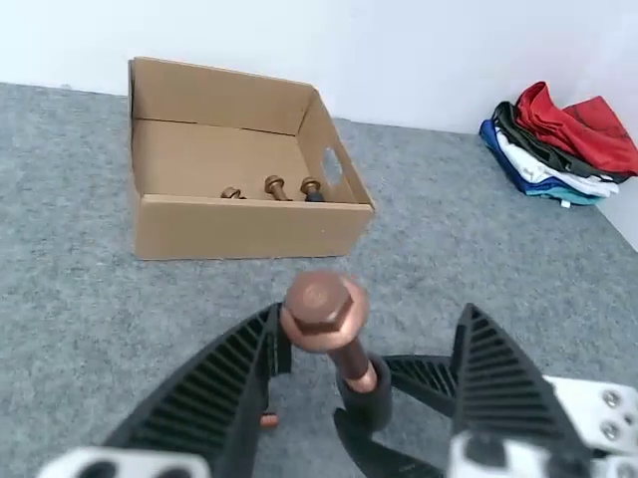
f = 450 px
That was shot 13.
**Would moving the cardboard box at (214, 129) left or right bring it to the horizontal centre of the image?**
right

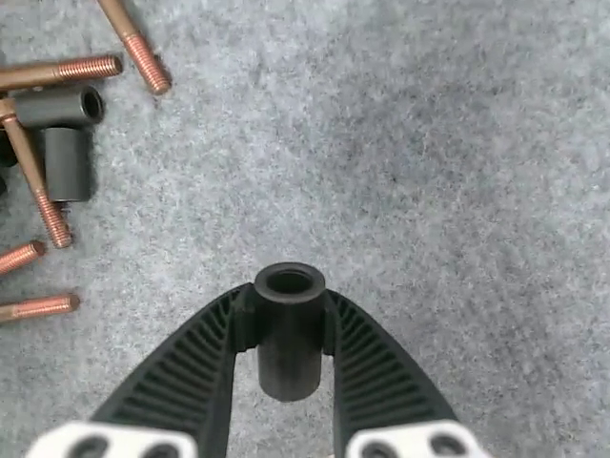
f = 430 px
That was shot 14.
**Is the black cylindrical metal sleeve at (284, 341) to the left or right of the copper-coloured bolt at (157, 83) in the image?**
right

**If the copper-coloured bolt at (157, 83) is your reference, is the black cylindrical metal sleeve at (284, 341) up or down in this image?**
down

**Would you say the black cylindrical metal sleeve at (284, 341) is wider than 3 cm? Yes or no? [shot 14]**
no

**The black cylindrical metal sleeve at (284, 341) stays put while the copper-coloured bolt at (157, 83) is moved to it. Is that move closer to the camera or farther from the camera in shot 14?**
closer

